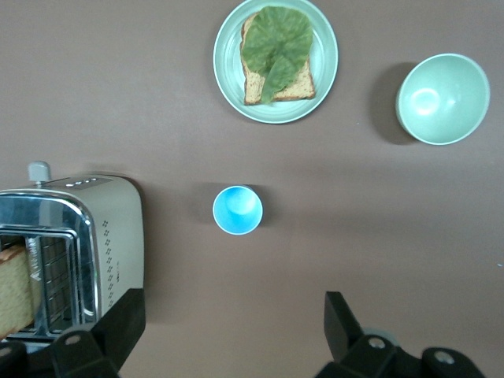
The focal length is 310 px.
Question: how far in front of the tool tip is the blue cup near <237, 205>, along the approach
(A) 4.3 centimeters (B) 8.8 centimeters (C) 18.4 centimeters (D) 38.2 centimeters
Answer: (D) 38.2 centimeters

